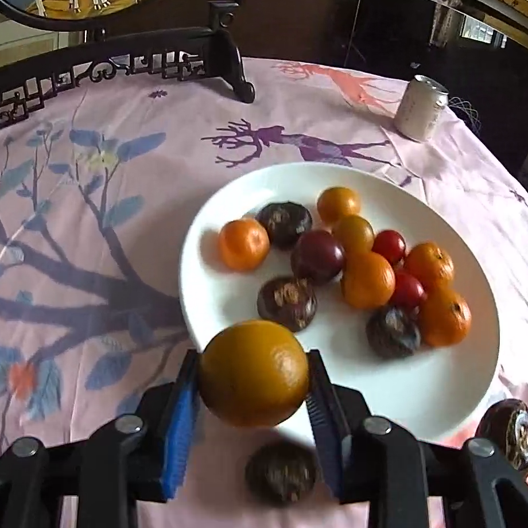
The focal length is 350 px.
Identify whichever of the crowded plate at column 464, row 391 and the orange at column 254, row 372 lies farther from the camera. The crowded plate.
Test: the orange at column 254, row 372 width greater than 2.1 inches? No.
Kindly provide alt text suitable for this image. A gripper holds an orange fruit at the edge of a white plate of mixed fruit on a patterned pink tablecloth.
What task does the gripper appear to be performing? The gripper appears to be picking up or placing a round orange fruit beside a plate.
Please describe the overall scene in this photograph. A black gripper with blue inner surfaces holds a round orange fruit near a white plate bearing assorted small fruits and several dark, round objects. The plate rests on a pink tablecloth printed with deer and a blue tree. A can stands on the far side of the table, and a dark ornamental stand is visible at the upper left.
